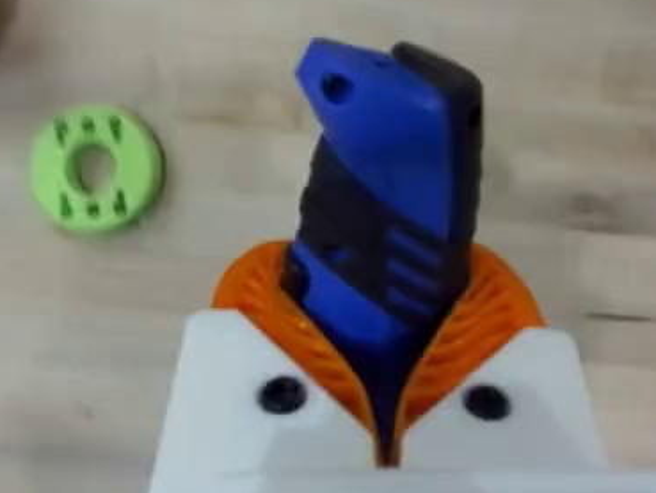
From where this photo was taken, how far away is the point at (x=539, y=221) in m?
0.462 m
What distance is the point at (x=557, y=191) from the camera at in m?
0.461 m
What is the direct line distance between the point at (x=431, y=9) and the point at (x=557, y=191) in m?
0.161 m
How far do you reckon the point at (x=539, y=221) is from the point at (x=630, y=333) in m?
0.104 m
Could you estimate how far the point at (x=70, y=22) is from the camera in m?
0.487 m
How far back from the lens is the point at (x=72, y=285) in m?
0.490 m
The point at (x=72, y=285) is how far from the point at (x=70, y=22) in m?
0.193 m
